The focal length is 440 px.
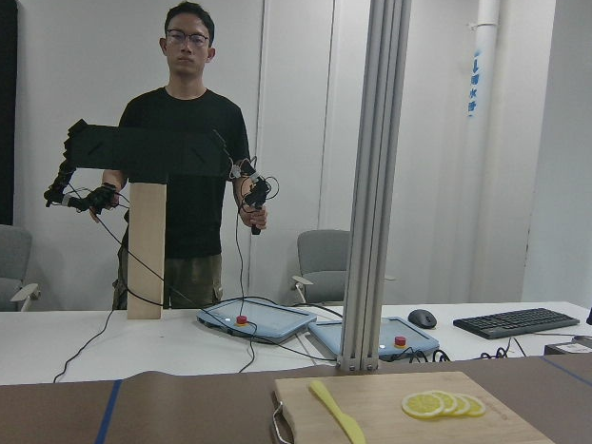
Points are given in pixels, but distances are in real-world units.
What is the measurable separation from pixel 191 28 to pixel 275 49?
1.274 metres

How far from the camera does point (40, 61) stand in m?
2.253

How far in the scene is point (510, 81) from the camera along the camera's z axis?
2.514m

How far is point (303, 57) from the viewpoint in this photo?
103.98 inches

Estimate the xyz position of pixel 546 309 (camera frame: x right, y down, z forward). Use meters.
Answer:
(0.904, 0.316, 1.591)

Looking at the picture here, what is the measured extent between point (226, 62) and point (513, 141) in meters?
1.678

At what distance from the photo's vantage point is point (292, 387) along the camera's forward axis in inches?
26.15

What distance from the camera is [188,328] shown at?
4.023ft

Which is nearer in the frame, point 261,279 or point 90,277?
point 90,277

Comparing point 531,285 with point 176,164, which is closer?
point 176,164

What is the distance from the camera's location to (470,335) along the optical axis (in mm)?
1304

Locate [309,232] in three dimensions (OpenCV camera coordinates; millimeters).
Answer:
(81, 61, 2591)

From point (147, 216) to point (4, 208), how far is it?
1.407 metres

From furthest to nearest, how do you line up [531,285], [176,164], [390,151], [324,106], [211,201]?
[324,106] → [531,285] → [211,201] → [176,164] → [390,151]

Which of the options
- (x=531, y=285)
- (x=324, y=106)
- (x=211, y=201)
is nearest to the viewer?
(x=211, y=201)

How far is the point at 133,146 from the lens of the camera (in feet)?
4.023

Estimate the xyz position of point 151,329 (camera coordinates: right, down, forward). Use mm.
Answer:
(-395, 295, 1210)

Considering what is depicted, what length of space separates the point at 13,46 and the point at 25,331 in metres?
1.700

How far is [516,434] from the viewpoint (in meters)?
0.572

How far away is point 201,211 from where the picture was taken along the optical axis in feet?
5.389

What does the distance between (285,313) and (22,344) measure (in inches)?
26.46

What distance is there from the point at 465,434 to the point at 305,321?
0.704 m

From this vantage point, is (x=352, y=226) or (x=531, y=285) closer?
(x=352, y=226)
